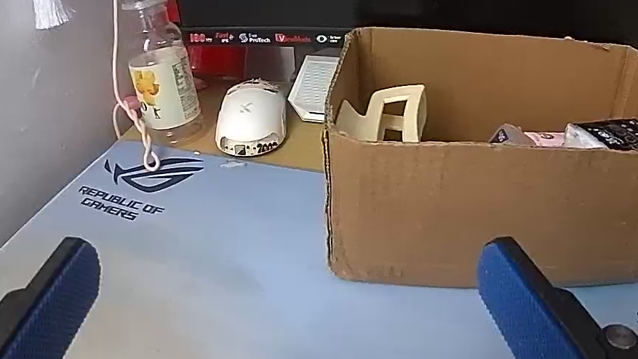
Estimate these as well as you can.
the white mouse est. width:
61 mm
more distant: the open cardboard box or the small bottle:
The small bottle
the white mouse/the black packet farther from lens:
The white mouse
